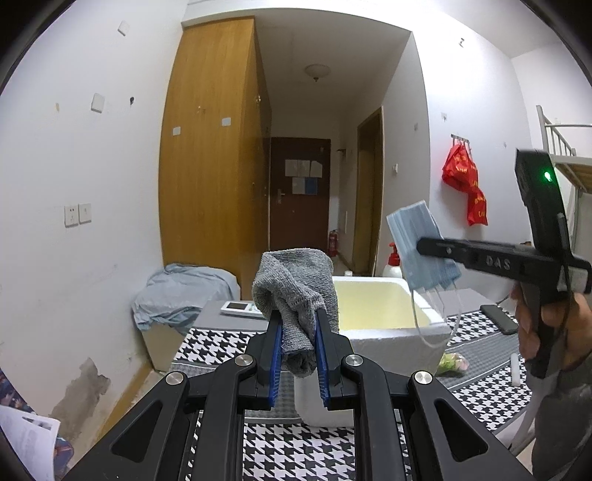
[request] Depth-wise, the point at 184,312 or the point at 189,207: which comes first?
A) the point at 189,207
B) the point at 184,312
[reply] B)
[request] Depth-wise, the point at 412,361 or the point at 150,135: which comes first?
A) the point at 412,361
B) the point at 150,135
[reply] A)
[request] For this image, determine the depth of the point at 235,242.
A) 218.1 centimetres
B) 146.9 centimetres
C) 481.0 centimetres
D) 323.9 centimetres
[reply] B)
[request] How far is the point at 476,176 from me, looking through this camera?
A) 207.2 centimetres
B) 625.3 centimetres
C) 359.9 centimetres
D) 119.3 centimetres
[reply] D)
